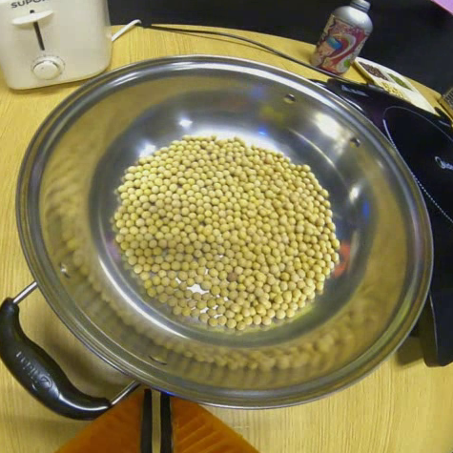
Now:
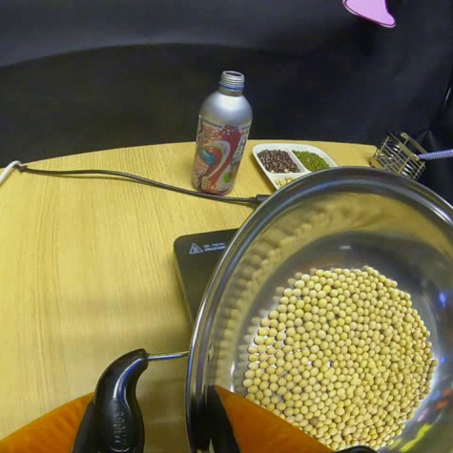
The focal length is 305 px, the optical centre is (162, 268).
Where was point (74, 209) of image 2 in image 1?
[212, 55]
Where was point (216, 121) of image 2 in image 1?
[347, 21]
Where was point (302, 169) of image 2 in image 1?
[393, 82]
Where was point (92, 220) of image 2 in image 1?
hidden
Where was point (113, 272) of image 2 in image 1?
hidden
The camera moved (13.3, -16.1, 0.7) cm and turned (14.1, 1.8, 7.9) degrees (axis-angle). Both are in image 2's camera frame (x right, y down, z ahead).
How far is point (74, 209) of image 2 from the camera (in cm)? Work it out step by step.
Same point in image 1: (212, 55)
Lens distortion: too large to triangulate
Depth by eye ≈ 38.5 cm
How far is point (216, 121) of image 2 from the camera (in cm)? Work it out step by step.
Same point in image 1: (347, 21)
Lens distortion: too large to triangulate
Depth by eye ≈ 30.5 cm
